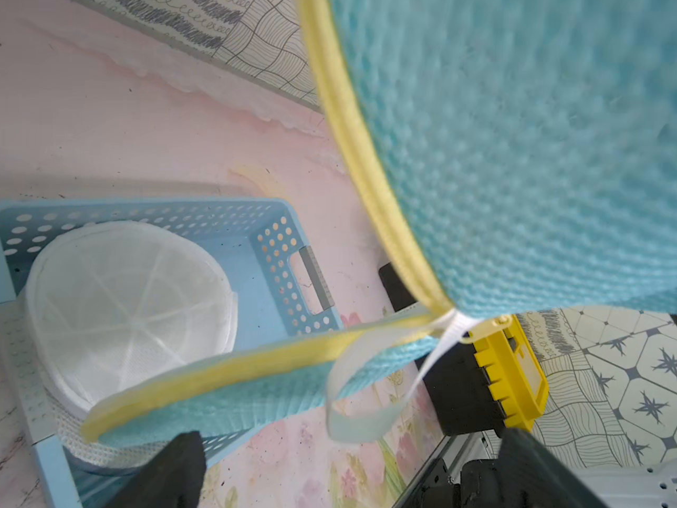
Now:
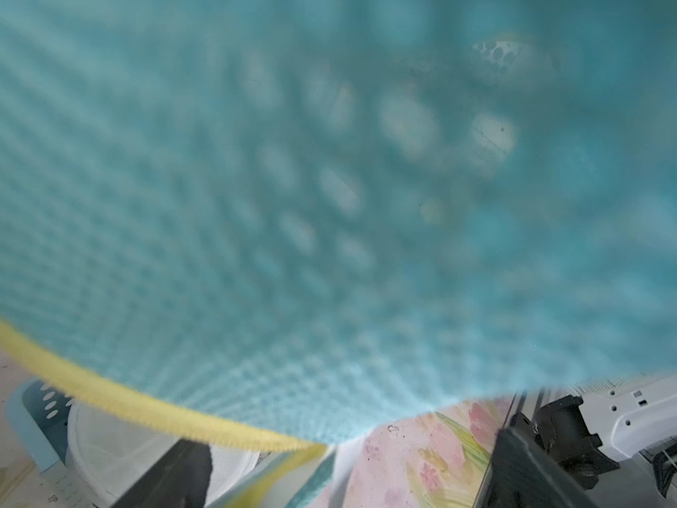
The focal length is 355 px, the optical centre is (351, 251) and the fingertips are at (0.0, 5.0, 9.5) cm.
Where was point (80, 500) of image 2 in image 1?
[24, 351]
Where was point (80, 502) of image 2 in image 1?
[22, 354]
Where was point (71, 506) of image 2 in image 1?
[12, 353]
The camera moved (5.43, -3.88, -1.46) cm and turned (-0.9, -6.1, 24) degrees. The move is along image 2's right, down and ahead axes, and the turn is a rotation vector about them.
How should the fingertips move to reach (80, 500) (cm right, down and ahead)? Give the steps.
In image 1: (24, 351)
Lens distortion: small
With the camera's turn undone = (24, 351) rotated by (0.9, 6.1, -24) degrees = (149, 444)
Disparity in x = 149 - 80 = 69 px
Pixels from centre = 149 - 351 = -202 px
Depth = (focal length * move right - pixels from centre * move ahead) / disparity = (355 * 5.43 - (-202) * (-1.46)) / 69 = (1927.65 - 294.92) / 69 = 1632.73 / 69 = 23.7 cm
Right of the camera: about -18.1 cm
Down from the camera: about 15.6 cm
Offset = (right, down, depth) - fingertips = (-18.1, 15.6, 23.7) - (0.0, 5.0, 9.5) = (-18.1, 10.6, 14.2) cm
Between the fingers? no
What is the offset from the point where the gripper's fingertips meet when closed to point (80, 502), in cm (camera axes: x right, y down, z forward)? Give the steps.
In image 1: (22, 354)
Lens distortion: small
With the camera's turn undone = (22, 354) rotated by (0.9, 6.1, -24) degrees = (148, 447)
Disparity in x = 148 - 80 = 68 px
Pixels from centre = 148 - 351 = -203 px
Depth = (focal length * move right - pixels from centre * move ahead) / disparity = (355 * 5.43 - (-203) * (-1.46)) / 68 = (1927.65 - 296.38) / 68 = 1631.27 / 68 = 24.0 cm
Right of the camera: about -18.4 cm
Down from the camera: about 16.0 cm
Offset = (right, down, depth) - fingertips = (-18.4, 16.0, 24.0) - (0.0, 5.0, 9.5) = (-18.4, 11.0, 14.5) cm
Between the fingers? no
